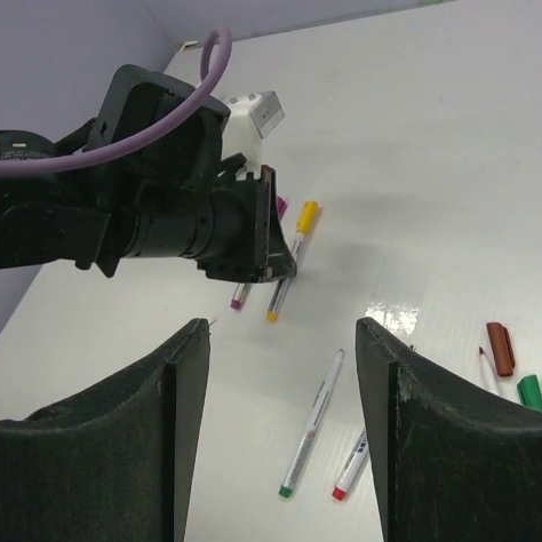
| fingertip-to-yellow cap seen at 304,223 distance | 34 cm |
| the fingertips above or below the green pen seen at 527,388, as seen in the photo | above |
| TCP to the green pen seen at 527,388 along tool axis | 6 cm |
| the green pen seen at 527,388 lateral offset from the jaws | right by 17 cm |
